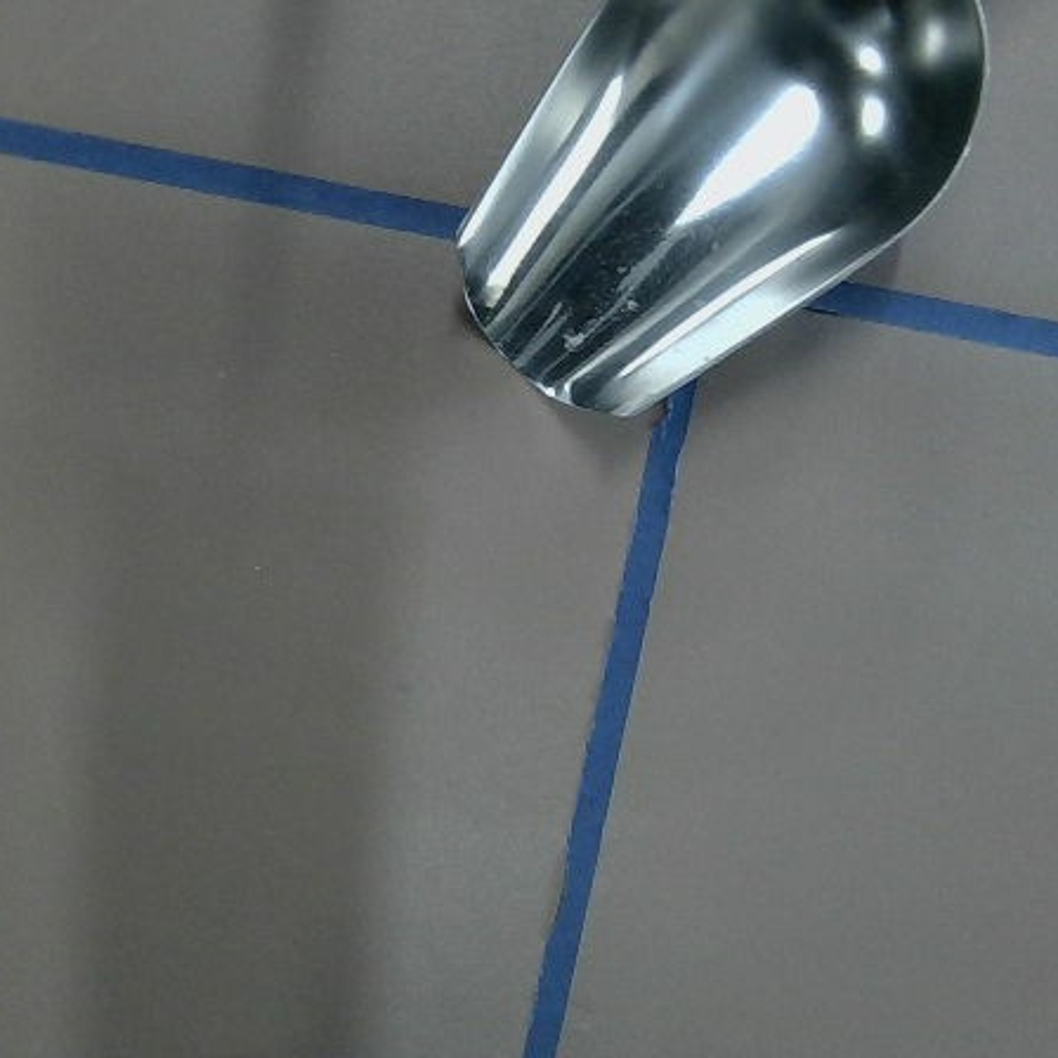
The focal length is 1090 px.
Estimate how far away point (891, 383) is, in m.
0.32
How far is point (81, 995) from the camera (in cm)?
34.4
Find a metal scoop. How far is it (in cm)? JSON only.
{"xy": [761, 112], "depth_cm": 29.4}
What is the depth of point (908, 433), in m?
0.32
